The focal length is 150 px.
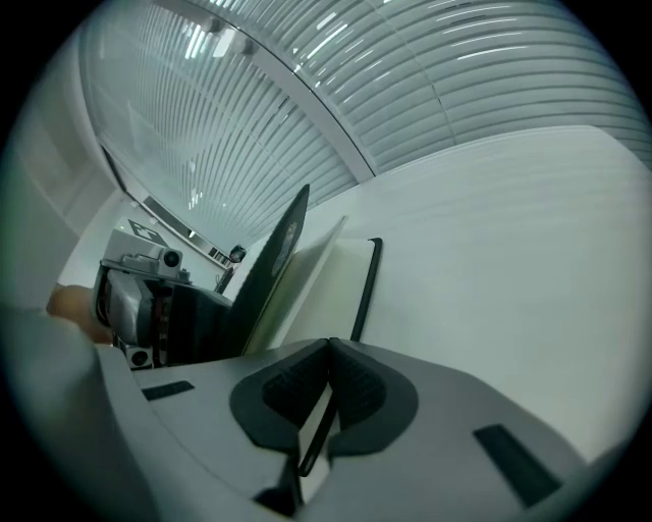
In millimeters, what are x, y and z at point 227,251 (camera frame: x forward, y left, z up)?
(935, 671, 54)

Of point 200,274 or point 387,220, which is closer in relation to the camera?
point 387,220

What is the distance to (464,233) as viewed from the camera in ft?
0.355

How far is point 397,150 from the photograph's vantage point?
0.228 m

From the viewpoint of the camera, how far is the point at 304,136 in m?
0.264

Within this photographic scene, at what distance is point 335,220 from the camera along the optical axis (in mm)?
268

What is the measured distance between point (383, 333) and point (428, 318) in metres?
0.036

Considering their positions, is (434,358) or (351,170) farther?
(351,170)

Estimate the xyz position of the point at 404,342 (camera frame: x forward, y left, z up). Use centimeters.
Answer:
(9.6, -5.6, -6.0)

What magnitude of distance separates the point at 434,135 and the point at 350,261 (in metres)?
0.256

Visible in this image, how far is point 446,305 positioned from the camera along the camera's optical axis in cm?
9.1

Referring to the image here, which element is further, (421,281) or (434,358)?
(421,281)

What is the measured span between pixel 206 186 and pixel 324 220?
1.764 feet

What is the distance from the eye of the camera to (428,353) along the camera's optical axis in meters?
0.081

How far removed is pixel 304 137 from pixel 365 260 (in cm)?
28.5

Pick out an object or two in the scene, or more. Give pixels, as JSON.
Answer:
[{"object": "cream pages", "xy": [316, 280]}]

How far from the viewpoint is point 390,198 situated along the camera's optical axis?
19.8 cm

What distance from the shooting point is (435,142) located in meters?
0.189
